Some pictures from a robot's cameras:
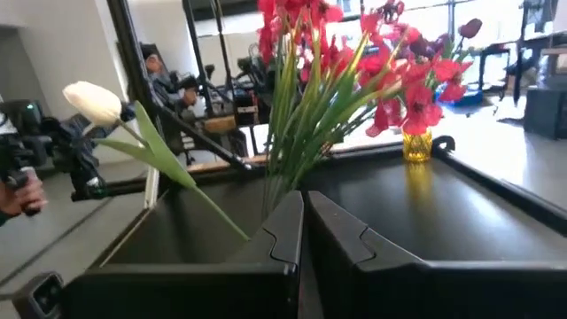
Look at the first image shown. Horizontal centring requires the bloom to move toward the right.
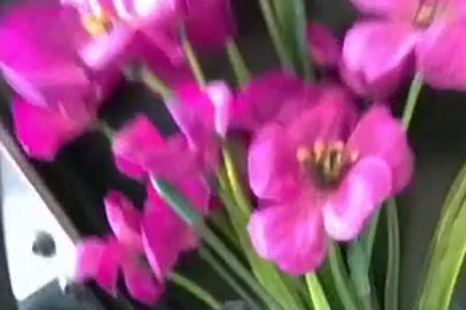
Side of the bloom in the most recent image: right.
